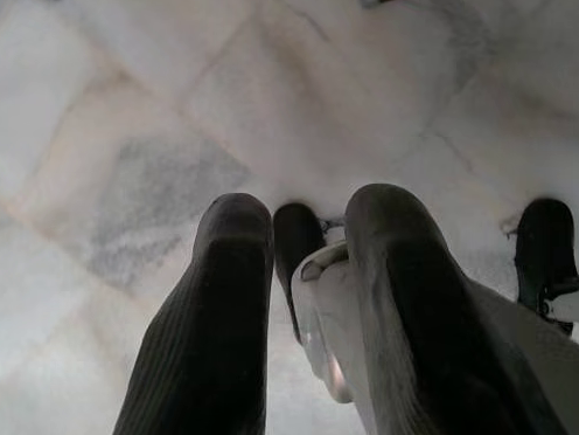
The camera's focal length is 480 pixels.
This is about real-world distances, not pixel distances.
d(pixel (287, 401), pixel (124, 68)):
52.2 centimetres
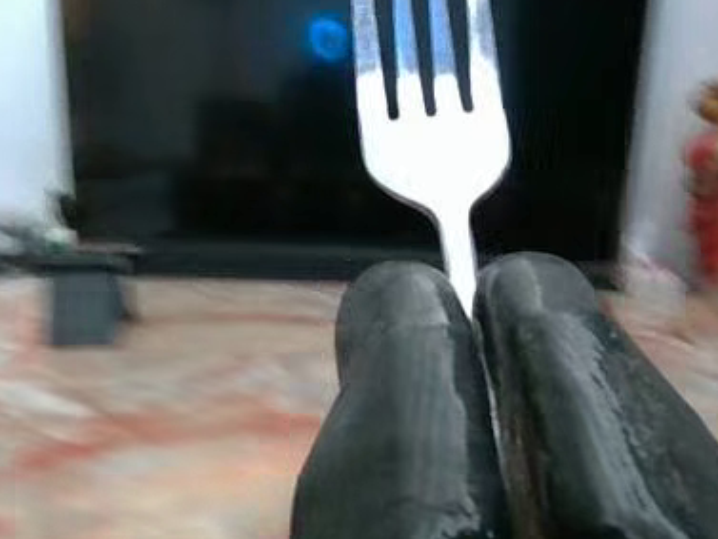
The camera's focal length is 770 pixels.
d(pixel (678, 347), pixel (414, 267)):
71.7 centimetres
